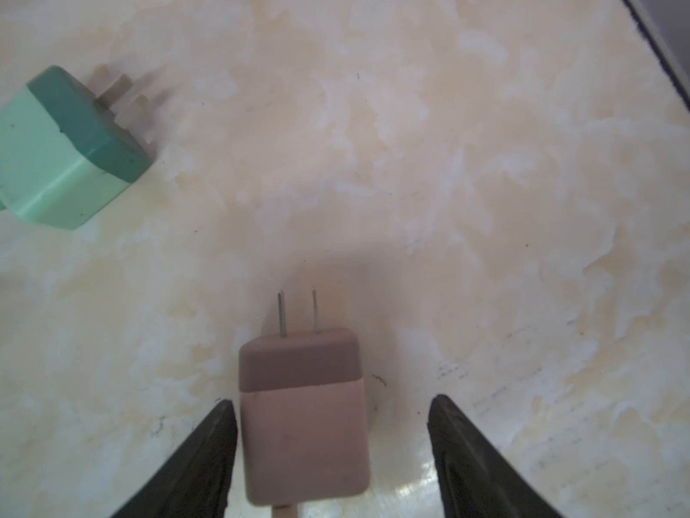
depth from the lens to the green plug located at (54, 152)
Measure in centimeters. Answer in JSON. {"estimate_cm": 10.2}
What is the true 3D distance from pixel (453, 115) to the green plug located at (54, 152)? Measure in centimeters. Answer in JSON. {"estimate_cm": 16.8}
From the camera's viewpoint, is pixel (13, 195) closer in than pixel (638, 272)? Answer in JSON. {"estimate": true}
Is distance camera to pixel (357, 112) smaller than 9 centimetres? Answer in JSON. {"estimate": false}
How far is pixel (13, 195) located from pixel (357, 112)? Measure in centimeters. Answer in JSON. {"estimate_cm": 14.0}
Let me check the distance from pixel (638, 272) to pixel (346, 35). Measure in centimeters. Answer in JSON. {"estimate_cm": 17.2}
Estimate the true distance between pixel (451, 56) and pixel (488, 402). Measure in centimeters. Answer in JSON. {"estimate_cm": 15.2}
